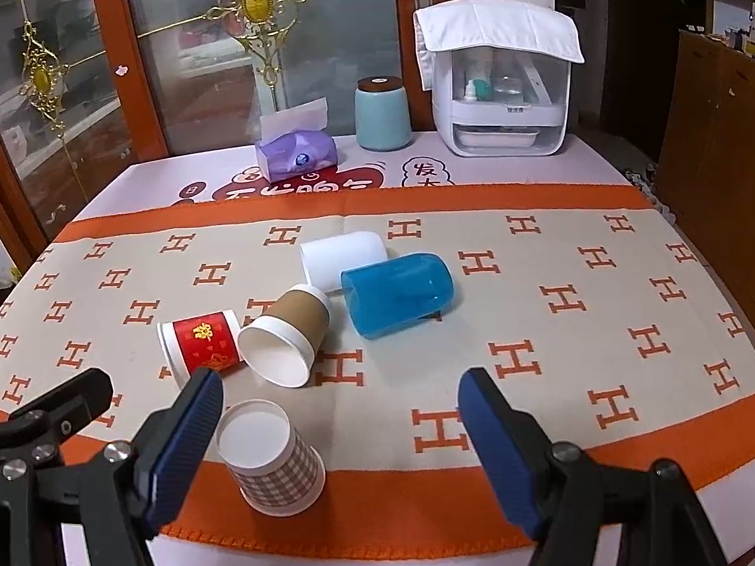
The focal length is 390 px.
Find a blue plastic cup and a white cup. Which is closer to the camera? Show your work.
Blue plastic cup: at (390, 297), depth: about 36.8 cm
White cup: at (326, 257), depth: about 41.8 cm
Comparison: 36.8 < 41.8
Closer to the camera: blue plastic cup
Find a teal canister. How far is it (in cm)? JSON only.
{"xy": [383, 110], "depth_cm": 69.0}
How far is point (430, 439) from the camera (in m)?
0.300
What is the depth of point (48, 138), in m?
1.277
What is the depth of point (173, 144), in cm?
90.1
